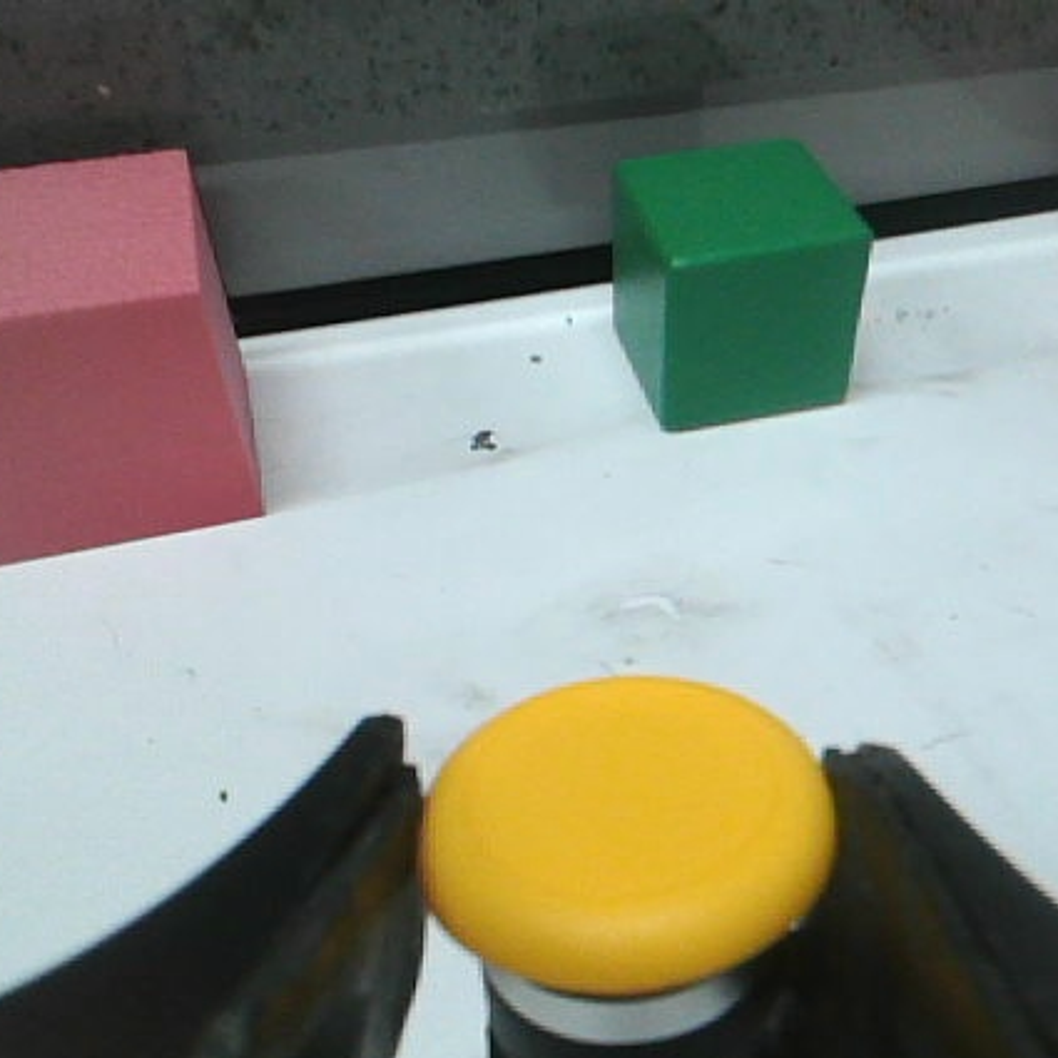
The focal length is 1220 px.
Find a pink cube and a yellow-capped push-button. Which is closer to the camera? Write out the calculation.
Pink cube: pixel (46, 329), depth ~ 23.1 cm
Yellow-capped push-button: pixel (631, 832), depth ~ 10.5 cm
Comparison: 10.5 < 23.1
Closer: yellow-capped push-button
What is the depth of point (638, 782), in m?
0.11
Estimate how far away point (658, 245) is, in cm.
27.5
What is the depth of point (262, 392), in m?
0.31
